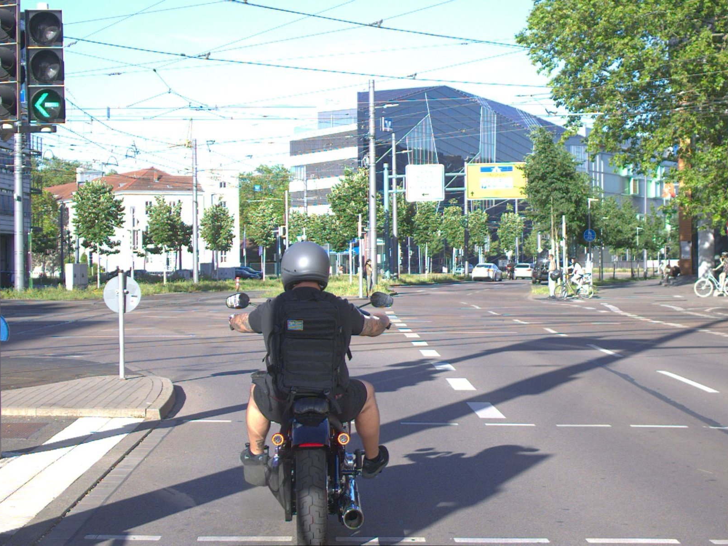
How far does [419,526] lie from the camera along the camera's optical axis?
28.9 feet

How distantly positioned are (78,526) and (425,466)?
11.1ft

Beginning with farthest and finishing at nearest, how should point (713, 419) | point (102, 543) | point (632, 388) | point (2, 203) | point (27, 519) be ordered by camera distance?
point (632, 388)
point (713, 419)
point (2, 203)
point (27, 519)
point (102, 543)

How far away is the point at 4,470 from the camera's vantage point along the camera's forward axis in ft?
35.5

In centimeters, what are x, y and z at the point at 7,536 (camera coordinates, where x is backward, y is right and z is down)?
(-836, -191, 141)

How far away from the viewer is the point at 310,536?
7913mm

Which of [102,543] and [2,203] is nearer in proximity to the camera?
[102,543]

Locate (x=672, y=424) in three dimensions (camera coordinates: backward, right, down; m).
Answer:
(-14.58, 2.88, 1.40)

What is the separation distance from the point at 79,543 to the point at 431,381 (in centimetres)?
1094

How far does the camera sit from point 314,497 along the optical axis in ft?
24.0

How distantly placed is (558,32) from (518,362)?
42021 mm

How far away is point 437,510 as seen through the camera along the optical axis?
944 centimetres

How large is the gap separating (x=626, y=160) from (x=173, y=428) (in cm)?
5389

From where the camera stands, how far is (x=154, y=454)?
11.9 metres

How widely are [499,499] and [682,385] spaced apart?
9.41 metres

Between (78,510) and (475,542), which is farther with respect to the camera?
(78,510)

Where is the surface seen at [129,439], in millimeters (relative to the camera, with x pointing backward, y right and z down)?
(-12700, -1908, 1346)

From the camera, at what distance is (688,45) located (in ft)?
213

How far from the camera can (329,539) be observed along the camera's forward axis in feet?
23.9

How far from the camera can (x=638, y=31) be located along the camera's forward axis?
60219 millimetres

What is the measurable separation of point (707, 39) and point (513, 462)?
50.1 metres

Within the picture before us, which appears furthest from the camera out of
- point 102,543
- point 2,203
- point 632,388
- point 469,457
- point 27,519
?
point 632,388

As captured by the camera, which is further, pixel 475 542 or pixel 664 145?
pixel 664 145
